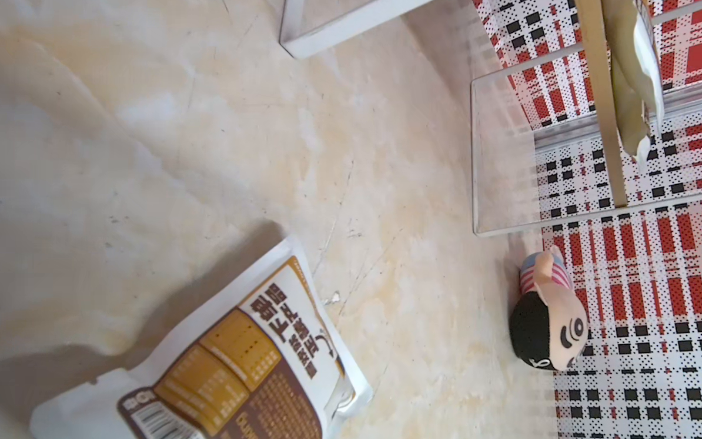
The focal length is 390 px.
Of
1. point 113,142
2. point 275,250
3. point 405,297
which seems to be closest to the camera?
point 113,142

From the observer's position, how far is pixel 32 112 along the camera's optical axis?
151mm

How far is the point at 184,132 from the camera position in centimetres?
18.9

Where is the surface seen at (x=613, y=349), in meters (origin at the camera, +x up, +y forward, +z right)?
(-0.235, 0.666, 0.507)

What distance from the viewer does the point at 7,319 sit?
0.134 m

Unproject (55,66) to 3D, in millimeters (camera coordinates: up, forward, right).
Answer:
(45, 159, -93)

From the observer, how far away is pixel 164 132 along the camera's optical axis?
0.182 metres

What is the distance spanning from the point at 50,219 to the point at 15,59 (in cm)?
4.6

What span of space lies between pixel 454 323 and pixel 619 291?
0.542 meters

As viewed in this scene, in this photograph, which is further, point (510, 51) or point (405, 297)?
point (510, 51)

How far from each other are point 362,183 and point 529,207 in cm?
52.4

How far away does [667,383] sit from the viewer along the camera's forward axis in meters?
0.594

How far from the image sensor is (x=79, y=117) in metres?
0.160

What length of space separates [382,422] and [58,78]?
223mm

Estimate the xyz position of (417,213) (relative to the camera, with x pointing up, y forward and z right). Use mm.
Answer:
(4, 342, 59)

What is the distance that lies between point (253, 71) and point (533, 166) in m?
0.710

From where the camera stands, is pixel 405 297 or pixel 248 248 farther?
pixel 405 297

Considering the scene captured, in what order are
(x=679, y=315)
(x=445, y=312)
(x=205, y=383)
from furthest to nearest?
1. (x=679, y=315)
2. (x=445, y=312)
3. (x=205, y=383)

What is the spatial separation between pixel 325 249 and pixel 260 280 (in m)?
0.066

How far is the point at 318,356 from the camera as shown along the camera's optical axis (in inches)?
7.37

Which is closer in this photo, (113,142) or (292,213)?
(113,142)

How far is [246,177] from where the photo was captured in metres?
0.210

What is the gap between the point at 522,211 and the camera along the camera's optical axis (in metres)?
0.652
